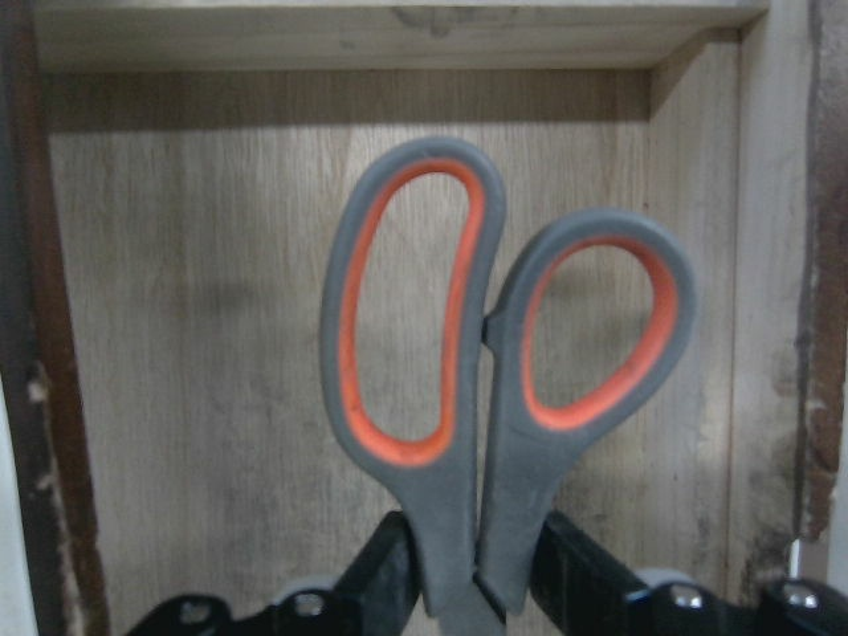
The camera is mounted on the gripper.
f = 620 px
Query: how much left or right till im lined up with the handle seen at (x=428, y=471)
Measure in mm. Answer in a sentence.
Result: The horizontal offset in the image from the tool tip to the handle seen at (x=428, y=471) is 11 mm left.
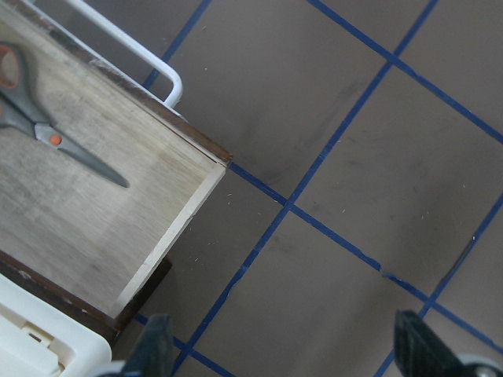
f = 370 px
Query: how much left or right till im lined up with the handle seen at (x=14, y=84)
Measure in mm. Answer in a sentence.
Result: The horizontal offset in the image from the tool tip to the handle seen at (x=14, y=84) is 245 mm left.
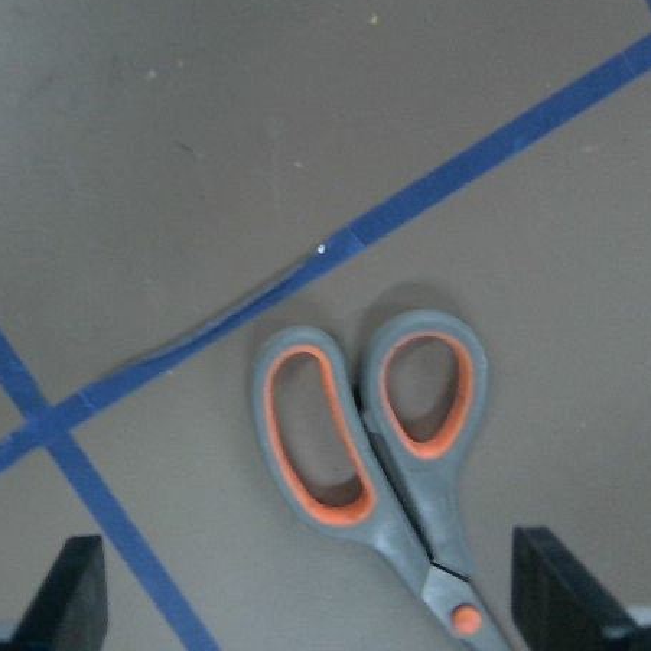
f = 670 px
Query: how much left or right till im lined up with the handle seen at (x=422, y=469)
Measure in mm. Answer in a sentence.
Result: The horizontal offset in the image from the tool tip to the handle seen at (x=422, y=469) is 43 mm right.
